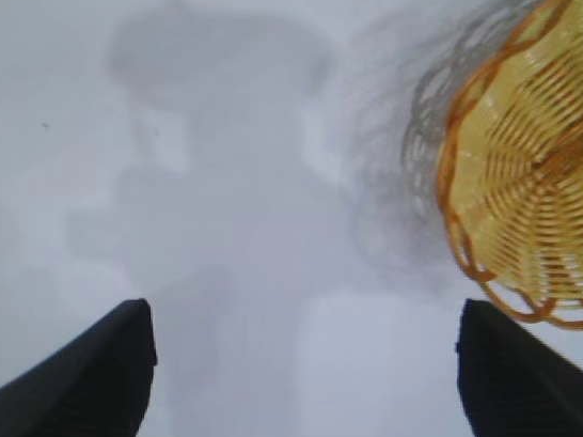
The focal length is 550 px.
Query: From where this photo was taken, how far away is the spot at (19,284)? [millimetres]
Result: 262 millimeters.
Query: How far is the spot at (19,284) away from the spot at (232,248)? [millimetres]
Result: 100 millimeters.
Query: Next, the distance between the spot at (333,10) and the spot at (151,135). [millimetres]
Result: 95 millimeters.
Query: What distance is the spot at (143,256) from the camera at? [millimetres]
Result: 258 millimeters.
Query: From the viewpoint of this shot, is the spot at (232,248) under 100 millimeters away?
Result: No.
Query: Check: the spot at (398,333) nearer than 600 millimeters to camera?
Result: Yes.
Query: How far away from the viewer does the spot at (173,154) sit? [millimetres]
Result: 246 millimeters.
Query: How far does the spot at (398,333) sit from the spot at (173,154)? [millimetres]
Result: 135 millimeters.
